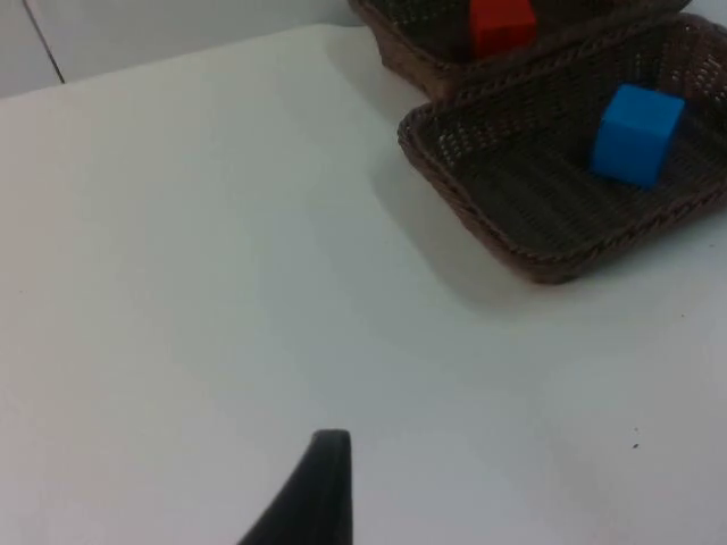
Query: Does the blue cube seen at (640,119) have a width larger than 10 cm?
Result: no
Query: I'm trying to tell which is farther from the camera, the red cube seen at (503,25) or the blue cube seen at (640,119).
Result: Between the red cube seen at (503,25) and the blue cube seen at (640,119), the one lying at greater depth is the red cube.
